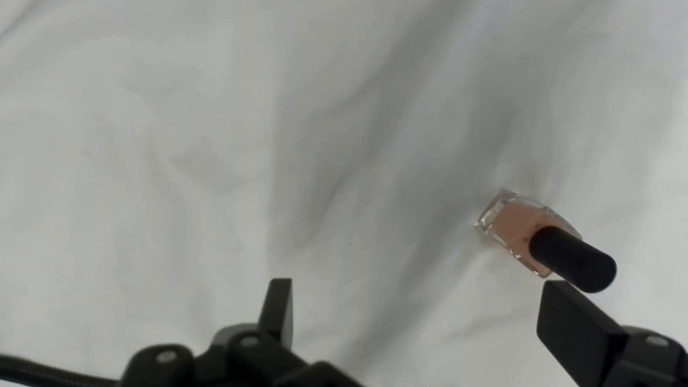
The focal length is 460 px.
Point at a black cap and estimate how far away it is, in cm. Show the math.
Location: (585, 266)
Endpoints: (535, 234), (611, 283)
Size in pixels = √((611 − 535)² + (283 − 234)²) = 90 px
Actual size ≈ 3.8 cm
Distance from the camera = focal length × actual size ÷ size in pixels = 460 × 3.8 ÷ 90 = 19.4 cm
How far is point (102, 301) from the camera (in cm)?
25.0
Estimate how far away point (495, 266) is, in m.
0.263
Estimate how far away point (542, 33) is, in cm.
22.6
